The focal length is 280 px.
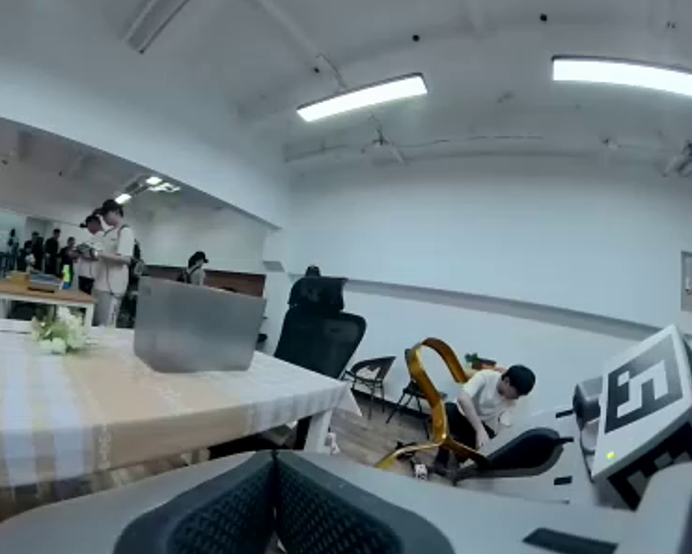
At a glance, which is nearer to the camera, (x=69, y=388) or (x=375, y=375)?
(x=69, y=388)

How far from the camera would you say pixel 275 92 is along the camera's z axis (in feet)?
11.069

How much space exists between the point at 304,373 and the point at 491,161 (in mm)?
3775

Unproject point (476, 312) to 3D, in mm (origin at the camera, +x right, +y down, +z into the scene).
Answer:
(1576, 392, 3394)

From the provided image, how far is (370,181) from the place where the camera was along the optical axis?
167.96 inches

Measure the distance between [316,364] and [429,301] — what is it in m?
2.573

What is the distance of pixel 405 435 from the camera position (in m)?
2.583

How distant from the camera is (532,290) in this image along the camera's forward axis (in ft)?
10.223

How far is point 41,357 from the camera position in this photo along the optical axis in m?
0.415

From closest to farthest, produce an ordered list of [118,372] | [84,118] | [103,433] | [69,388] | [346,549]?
[346,549] → [103,433] → [69,388] → [118,372] → [84,118]

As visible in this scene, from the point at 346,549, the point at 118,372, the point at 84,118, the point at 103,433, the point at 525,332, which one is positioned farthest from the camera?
the point at 525,332

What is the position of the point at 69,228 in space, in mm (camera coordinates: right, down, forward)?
(-5091, -1145, 3760)

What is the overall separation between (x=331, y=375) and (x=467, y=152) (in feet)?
11.616

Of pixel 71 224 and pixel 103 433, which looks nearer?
pixel 103 433

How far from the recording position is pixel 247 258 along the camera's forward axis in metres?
4.856

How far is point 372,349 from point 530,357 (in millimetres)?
1928

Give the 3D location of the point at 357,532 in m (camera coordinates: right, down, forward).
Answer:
(0.007, 0.068, 0.060)

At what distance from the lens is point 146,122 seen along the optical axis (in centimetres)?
252.6

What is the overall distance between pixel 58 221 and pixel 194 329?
5.786 m

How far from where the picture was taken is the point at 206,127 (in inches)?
126.58

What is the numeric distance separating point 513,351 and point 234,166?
4249mm

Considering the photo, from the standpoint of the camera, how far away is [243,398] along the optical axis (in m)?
0.594

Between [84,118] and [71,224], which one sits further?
[71,224]
